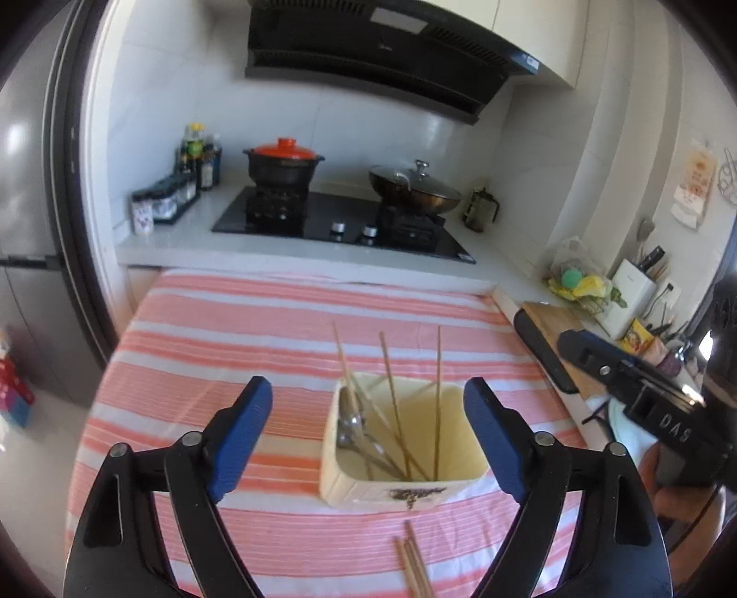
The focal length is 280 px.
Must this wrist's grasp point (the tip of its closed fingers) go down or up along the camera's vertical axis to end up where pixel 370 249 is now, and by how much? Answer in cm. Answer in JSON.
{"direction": "up", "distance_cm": 17.7}

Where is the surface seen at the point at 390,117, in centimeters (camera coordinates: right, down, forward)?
(9.6, -73.1, 93.4)

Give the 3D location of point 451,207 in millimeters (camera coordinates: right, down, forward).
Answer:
(271, -307, 840)

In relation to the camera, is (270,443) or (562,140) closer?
(270,443)

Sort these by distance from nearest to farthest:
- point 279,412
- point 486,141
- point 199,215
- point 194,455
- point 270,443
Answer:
1. point 194,455
2. point 270,443
3. point 279,412
4. point 199,215
5. point 486,141

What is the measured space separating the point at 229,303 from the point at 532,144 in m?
1.147

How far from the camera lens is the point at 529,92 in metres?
0.782

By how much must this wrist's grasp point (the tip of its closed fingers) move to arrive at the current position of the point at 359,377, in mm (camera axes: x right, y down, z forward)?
(-7, 45, 175)

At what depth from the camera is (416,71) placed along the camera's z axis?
0.711 m

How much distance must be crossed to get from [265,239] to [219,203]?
0.305 meters

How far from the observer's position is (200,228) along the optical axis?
0.623 m

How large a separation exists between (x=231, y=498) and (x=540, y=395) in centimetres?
58.6

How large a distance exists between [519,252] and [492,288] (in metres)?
0.308

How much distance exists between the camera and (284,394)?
0.392 metres

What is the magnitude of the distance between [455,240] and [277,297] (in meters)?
0.650

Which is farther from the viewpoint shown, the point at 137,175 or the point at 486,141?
the point at 486,141

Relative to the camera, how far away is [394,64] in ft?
2.262

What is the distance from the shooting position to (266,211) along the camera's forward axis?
0.742 meters

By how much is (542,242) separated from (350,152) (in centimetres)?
78.7

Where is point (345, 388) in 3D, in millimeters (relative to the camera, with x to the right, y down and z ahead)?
(-21, 87, 288)

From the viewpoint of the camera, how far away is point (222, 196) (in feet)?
2.686

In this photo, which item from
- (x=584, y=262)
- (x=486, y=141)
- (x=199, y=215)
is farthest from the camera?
(x=486, y=141)

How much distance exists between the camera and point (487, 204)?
42.19 inches

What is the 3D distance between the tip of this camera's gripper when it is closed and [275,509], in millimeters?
262

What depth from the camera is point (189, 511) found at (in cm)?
4.6

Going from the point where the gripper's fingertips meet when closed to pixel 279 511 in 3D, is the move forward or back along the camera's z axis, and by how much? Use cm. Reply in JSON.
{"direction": "forward", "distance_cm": 12.5}
